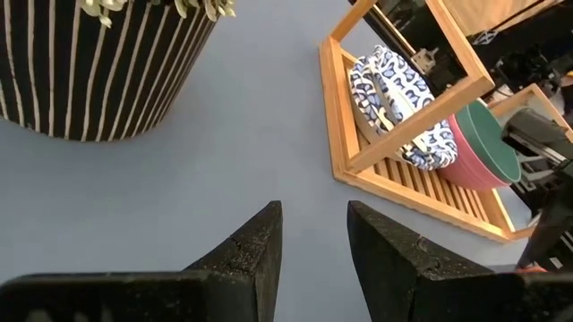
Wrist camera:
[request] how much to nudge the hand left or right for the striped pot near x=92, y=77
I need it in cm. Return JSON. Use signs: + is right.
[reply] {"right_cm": -11.0}
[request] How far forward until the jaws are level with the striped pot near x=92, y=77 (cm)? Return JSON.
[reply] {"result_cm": 5.5}
